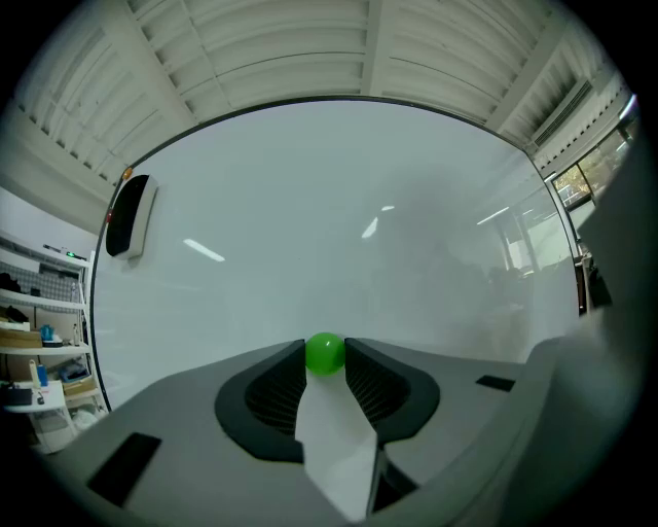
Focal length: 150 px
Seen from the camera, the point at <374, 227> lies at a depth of 13.2 cm.
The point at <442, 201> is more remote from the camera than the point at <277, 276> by 2.4 cm.
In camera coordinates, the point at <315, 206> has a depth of 13.6 cm.
